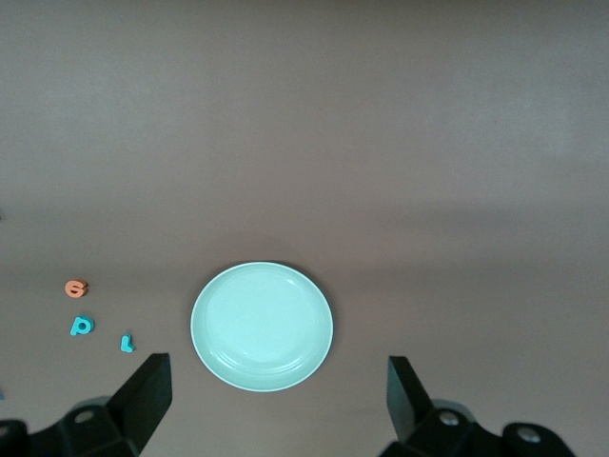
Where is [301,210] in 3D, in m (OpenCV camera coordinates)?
(-0.008, -0.026, 0.500)

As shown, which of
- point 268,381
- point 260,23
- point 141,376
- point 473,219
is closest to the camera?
point 141,376

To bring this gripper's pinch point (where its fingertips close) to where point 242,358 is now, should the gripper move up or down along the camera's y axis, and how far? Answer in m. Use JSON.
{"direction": "down", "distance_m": 0.129}

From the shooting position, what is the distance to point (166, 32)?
1.472 ft

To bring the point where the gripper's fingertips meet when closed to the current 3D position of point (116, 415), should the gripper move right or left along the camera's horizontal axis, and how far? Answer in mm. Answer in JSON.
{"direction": "left", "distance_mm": 47}

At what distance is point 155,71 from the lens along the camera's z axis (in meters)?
0.458

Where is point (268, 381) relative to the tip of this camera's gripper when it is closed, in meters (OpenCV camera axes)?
(-0.045, 0.163, 0.376)

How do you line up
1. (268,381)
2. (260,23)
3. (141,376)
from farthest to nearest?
(268,381)
(260,23)
(141,376)

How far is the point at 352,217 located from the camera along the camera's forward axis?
0.504 metres

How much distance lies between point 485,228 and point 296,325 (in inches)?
11.78

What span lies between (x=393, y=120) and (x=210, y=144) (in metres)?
0.239

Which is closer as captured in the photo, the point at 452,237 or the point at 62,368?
the point at 452,237

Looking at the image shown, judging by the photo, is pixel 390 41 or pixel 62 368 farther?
pixel 62 368

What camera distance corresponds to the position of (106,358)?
1.790ft

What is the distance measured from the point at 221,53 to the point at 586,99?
473 millimetres

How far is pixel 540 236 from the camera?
1.686 ft

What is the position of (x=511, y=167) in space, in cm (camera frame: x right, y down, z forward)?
(27.5, -8.5, 49.2)

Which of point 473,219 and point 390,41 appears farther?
point 473,219

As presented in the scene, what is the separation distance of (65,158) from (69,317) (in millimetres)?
228

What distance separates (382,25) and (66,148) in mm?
433

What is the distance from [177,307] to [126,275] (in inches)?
3.33

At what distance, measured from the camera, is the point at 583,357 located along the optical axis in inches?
21.88

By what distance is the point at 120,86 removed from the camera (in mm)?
461

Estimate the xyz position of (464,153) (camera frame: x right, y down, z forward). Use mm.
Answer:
(210, -101, 487)

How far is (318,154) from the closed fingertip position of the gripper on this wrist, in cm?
35.8

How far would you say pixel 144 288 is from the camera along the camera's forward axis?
1.712 feet

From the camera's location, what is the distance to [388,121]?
0.476 metres
